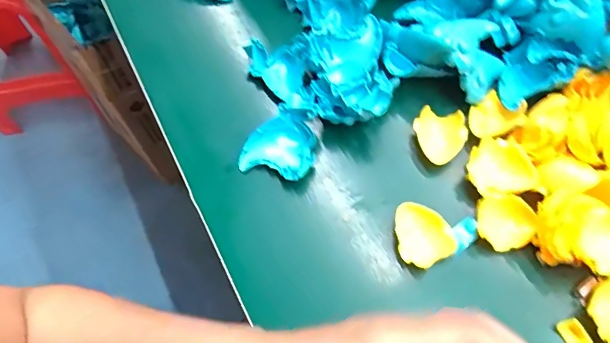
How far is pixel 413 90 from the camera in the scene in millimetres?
383

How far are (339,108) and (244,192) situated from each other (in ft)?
0.342

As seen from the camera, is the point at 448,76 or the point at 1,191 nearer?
the point at 448,76

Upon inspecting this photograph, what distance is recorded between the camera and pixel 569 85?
0.343m

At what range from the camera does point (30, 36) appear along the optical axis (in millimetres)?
1247

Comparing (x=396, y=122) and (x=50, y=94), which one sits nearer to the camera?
(x=396, y=122)

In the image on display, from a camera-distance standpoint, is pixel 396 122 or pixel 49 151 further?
pixel 49 151

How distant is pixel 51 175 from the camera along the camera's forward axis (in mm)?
1242

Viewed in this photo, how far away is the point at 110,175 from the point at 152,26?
0.819m

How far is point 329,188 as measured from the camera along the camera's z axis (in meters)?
0.348

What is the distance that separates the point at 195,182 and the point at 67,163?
103.4 centimetres

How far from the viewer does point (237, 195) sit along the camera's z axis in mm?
360

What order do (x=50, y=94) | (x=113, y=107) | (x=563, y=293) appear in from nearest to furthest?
(x=563, y=293), (x=113, y=107), (x=50, y=94)

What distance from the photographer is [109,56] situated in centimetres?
72.5

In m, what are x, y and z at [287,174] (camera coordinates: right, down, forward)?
(-0.014, 0.002, 0.342)

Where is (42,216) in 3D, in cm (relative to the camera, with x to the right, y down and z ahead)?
(-73.5, 12.5, 123.7)

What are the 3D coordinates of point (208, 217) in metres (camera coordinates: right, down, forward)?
(-0.079, 0.038, 0.361)

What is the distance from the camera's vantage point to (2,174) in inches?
48.99

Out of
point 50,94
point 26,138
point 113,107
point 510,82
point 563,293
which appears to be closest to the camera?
point 563,293

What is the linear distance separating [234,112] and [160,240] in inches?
32.52

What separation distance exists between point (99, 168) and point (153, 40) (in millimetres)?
843

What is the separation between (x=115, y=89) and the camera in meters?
0.795

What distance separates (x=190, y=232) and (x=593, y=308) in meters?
0.957
